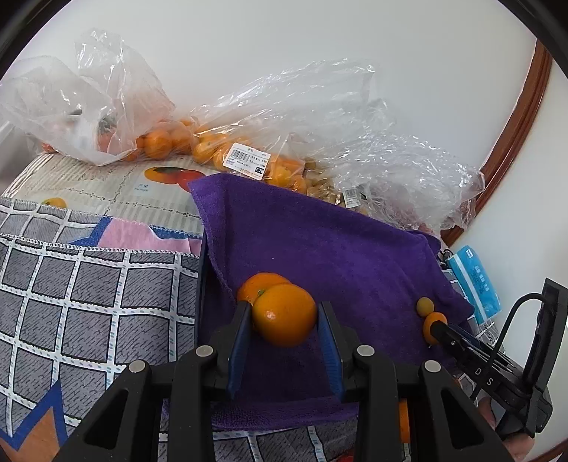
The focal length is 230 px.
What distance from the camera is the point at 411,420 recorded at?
4.9 centimetres

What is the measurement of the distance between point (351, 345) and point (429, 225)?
46.9 cm

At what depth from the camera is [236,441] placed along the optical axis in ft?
0.28

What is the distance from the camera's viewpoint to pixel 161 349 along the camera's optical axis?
107 millimetres

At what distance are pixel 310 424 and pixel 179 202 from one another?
0.719 feet

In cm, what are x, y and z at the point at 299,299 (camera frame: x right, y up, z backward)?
(0.8, -3.4, -11.1)

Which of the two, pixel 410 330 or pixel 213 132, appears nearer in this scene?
pixel 410 330

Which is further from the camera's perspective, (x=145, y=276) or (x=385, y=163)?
(x=385, y=163)

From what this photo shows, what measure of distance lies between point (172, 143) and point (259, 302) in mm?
258

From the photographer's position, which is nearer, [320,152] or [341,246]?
[341,246]

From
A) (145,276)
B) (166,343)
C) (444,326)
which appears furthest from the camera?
(444,326)

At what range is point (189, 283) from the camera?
0.15 meters

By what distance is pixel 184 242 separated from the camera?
17.9 centimetres

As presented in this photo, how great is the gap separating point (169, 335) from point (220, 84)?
337 mm

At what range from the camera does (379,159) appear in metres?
0.31

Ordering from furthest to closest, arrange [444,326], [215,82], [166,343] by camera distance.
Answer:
[215,82]
[444,326]
[166,343]

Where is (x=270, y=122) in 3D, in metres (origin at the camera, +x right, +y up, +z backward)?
(-0.018, 0.144, -0.280)

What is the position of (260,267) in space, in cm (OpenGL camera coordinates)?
(-2.0, -3.0, -19.1)

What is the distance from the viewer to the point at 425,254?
0.31m

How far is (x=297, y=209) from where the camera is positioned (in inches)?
9.72

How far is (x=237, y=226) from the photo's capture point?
20.8 cm

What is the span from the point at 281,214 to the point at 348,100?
0.20 metres

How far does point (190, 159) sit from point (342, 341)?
0.29 m
